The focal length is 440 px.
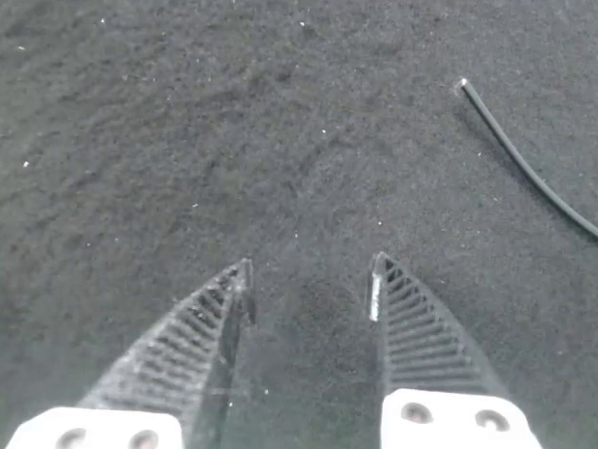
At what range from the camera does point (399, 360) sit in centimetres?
9.7

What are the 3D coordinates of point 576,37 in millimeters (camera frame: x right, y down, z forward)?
(114, -77, 181)

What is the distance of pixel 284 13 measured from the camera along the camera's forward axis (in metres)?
0.173

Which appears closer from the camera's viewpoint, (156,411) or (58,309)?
(156,411)

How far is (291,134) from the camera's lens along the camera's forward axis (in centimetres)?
16.2

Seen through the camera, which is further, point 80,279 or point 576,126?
point 576,126

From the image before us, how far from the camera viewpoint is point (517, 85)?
0.571 ft

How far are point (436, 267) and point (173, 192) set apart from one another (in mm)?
97

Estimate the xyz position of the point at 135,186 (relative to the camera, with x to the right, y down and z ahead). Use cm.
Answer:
(-5.8, -1.3, 15.4)

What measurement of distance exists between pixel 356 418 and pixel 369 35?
0.464 feet

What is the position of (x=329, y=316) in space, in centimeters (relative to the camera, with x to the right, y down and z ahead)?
(1.0, 3.1, 15.0)

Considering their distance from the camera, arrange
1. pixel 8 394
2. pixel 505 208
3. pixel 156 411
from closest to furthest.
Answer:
pixel 156 411
pixel 8 394
pixel 505 208

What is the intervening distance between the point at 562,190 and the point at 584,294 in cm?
3.8

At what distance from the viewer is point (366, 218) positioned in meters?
0.158

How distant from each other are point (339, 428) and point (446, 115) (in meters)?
0.119

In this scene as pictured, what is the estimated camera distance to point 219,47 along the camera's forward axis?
0.549 feet

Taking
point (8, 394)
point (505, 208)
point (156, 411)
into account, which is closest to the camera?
point (156, 411)

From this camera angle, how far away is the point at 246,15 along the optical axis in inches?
6.73

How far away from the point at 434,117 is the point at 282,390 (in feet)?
0.373

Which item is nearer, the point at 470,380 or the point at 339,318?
the point at 470,380

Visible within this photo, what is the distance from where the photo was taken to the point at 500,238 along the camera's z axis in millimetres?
160

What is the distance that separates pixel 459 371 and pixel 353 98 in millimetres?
109

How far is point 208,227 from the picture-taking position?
0.153 meters
